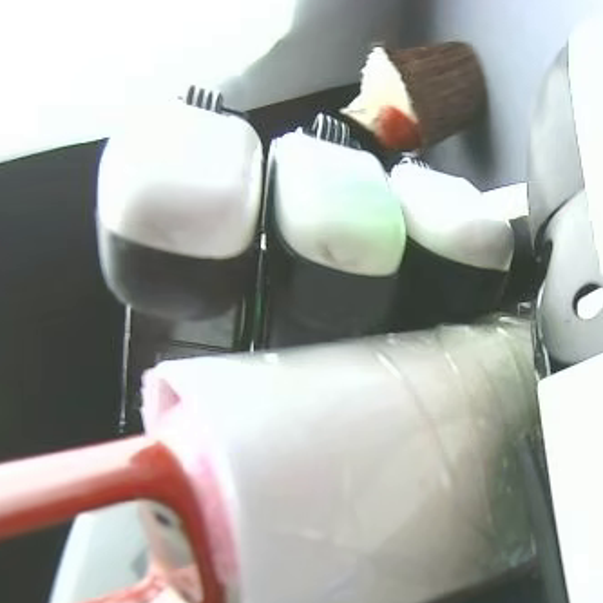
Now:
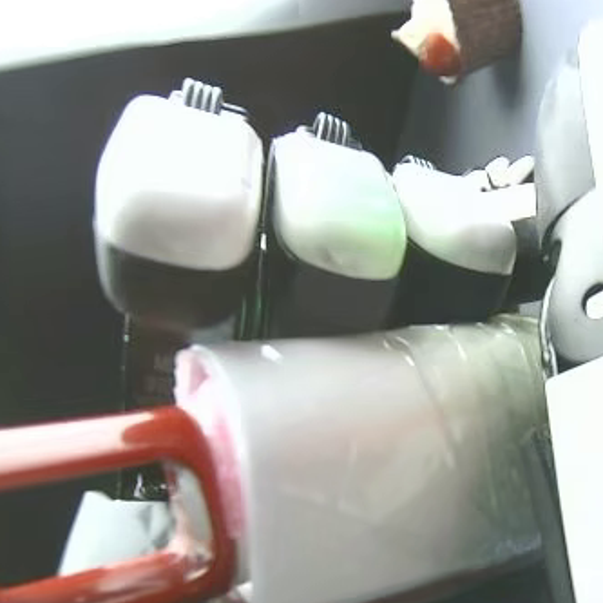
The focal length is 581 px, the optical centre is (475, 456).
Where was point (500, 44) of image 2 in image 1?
[464, 110]
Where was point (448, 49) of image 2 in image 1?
[404, 123]
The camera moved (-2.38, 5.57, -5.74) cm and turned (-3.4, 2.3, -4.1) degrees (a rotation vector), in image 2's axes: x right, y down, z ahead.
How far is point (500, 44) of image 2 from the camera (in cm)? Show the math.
In image 1: (464, 110)
Lens distortion: too large to triangulate
Estimated depth ≈ 41.5 cm
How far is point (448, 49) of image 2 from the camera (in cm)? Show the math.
In image 1: (404, 123)
Lens distortion: too large to triangulate
Estimated depth ≈ 40.4 cm
